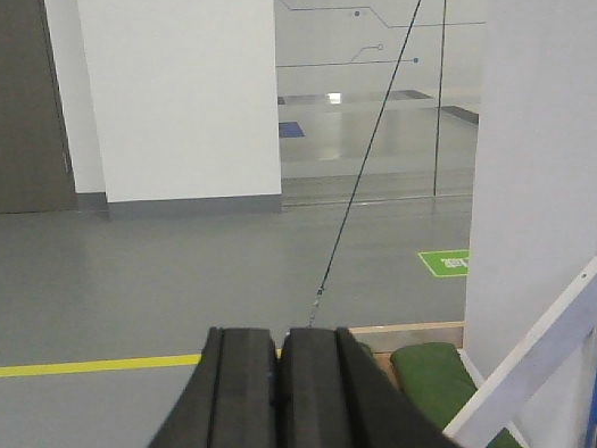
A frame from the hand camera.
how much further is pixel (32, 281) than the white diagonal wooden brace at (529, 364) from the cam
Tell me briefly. Pixel (32, 281) is 1.33 meters farther back.
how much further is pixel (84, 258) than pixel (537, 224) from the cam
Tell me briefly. Pixel (84, 258) is 1.37 meters farther back.
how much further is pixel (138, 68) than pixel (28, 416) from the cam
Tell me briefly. Pixel (138, 68) is 1.33 meters farther back.
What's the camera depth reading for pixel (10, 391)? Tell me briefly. The depth is 1.69 meters.
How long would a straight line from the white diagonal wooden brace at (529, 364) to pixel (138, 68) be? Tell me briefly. Approximately 2.46 meters.
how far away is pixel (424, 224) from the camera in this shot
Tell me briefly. Looks like 2.94 meters.
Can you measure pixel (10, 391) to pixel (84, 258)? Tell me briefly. 1.02 meters
